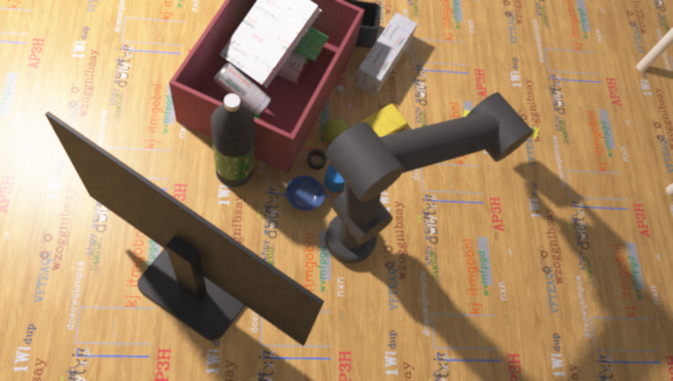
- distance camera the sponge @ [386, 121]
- 1.60 meters
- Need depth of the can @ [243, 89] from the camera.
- 1.48 meters
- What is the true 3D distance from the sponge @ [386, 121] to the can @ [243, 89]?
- 0.37 meters
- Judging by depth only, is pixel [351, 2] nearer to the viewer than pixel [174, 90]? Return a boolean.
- False
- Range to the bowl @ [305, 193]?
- 1.51 meters
